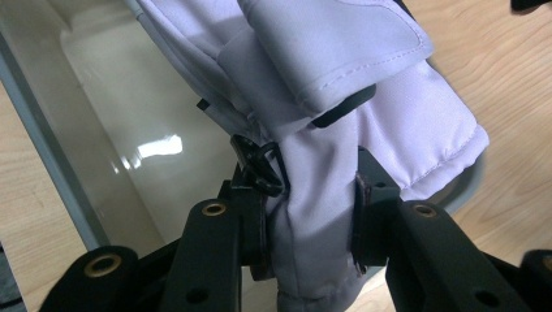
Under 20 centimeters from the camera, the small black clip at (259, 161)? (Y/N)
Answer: Y
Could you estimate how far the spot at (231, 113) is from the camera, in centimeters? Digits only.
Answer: 9.6
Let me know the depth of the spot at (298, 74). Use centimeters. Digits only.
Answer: 6.5
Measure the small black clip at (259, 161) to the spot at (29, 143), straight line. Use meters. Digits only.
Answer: 0.193
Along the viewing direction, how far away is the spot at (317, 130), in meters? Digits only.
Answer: 0.079
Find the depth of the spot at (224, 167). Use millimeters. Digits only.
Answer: 212
